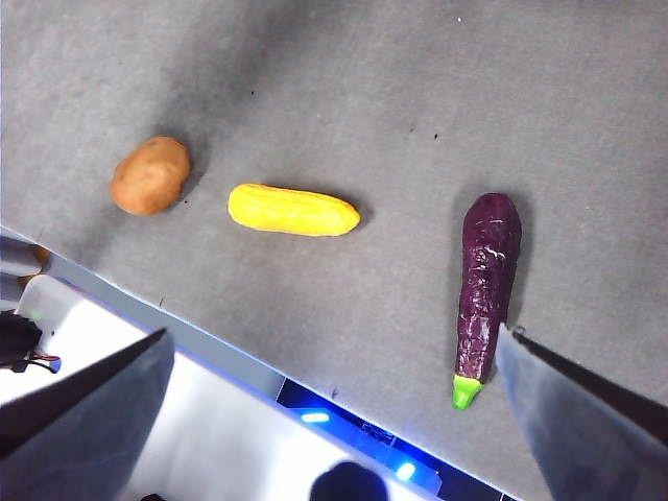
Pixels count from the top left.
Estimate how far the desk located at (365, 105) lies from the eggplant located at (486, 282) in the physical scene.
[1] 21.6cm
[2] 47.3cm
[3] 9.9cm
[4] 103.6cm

1

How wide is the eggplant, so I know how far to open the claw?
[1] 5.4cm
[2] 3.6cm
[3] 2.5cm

2

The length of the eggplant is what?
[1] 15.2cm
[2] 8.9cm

1

